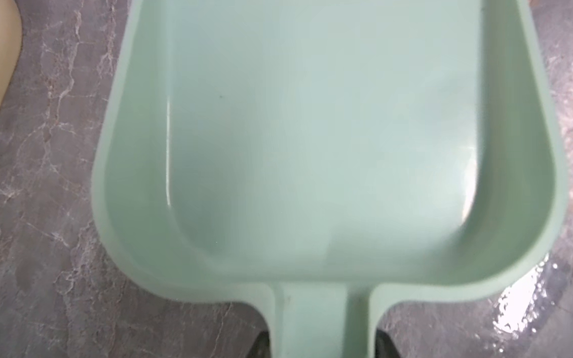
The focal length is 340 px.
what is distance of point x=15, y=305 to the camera 19.9 centimetres.
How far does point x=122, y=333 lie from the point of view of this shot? 18.2 centimetres.
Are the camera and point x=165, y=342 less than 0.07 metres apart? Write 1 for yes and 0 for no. 0
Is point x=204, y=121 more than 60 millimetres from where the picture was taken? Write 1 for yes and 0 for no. 1
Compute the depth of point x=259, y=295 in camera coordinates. 8.9 centimetres.
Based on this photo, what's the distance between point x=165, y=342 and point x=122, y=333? 2.3 centimetres.
